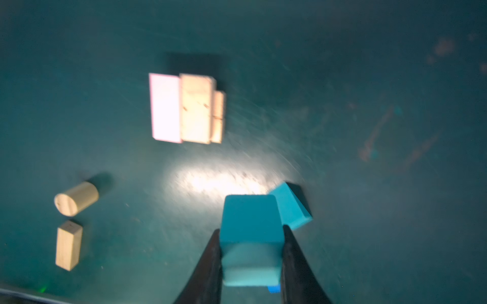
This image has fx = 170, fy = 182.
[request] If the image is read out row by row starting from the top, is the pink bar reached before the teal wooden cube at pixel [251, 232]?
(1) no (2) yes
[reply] 2
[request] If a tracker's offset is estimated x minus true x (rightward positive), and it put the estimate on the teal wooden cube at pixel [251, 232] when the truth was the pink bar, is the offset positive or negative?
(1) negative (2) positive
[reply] 2
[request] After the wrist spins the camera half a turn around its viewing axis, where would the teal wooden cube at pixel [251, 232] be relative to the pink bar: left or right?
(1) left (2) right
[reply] 1
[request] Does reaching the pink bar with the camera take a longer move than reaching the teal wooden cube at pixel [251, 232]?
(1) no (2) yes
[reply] 2
